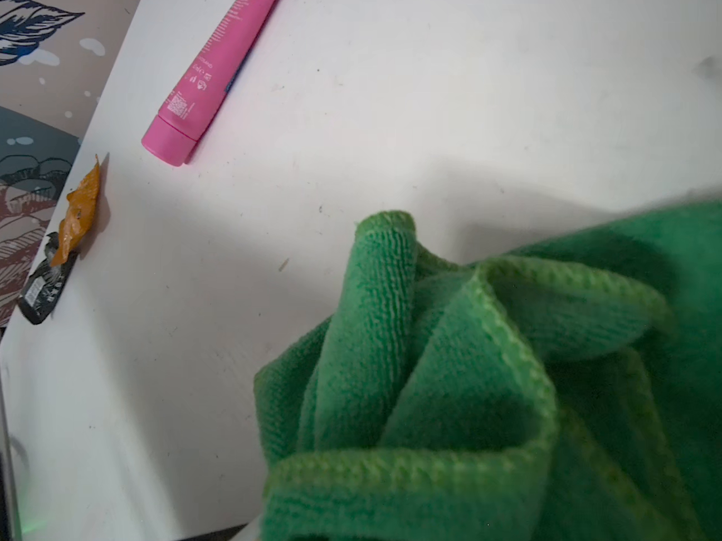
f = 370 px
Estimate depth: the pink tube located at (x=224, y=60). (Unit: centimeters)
22

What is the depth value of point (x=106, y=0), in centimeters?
46

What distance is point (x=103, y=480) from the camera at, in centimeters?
24

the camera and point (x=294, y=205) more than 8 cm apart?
yep

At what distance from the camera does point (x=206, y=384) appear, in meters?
0.18

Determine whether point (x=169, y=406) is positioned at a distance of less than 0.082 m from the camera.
nope

